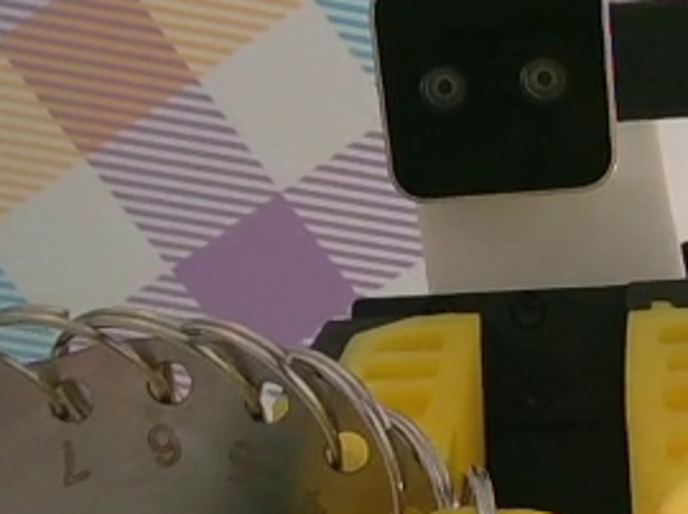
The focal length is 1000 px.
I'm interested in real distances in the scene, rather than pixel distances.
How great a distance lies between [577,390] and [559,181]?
0.038 meters

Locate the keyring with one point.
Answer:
(487, 494)

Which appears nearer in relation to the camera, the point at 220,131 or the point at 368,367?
the point at 368,367

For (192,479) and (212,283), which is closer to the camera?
(192,479)

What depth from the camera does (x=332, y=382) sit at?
0.113 metres

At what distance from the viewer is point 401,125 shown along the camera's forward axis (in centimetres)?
18.3

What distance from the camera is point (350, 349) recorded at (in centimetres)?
15.7

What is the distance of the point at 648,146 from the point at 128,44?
495 mm

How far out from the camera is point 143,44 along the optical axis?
24.80 inches

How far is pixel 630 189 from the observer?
0.189 meters

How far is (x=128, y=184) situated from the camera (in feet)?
2.144

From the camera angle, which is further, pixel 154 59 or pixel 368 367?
pixel 154 59

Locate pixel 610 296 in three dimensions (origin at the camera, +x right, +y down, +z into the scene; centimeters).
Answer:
(4.7, 0.7, 17.4)

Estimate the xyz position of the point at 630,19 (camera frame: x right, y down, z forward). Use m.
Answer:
(0.053, -0.044, 0.180)

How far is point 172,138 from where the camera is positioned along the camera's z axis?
0.644 metres

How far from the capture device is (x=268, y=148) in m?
0.641

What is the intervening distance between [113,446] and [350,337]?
0.057 metres
